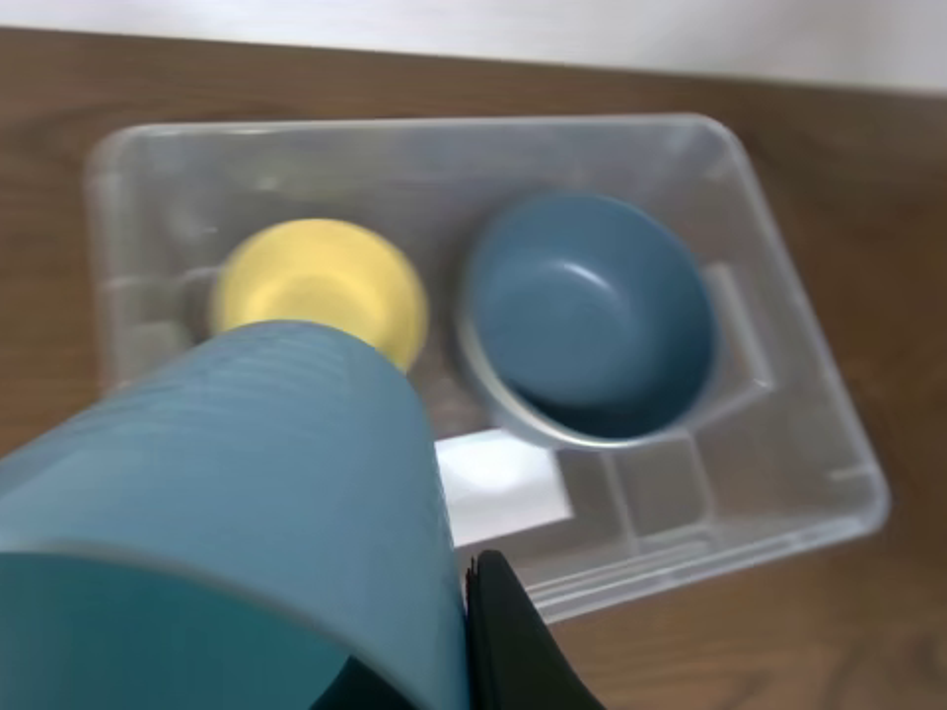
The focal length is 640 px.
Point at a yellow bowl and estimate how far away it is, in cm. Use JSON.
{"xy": [316, 273], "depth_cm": 41.8}
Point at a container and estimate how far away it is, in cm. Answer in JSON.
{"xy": [172, 186], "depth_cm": 34.9}
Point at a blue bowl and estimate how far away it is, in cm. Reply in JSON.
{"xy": [584, 328], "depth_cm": 45.7}
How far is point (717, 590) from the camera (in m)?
0.45
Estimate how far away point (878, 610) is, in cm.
48.0
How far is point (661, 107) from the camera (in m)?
0.61
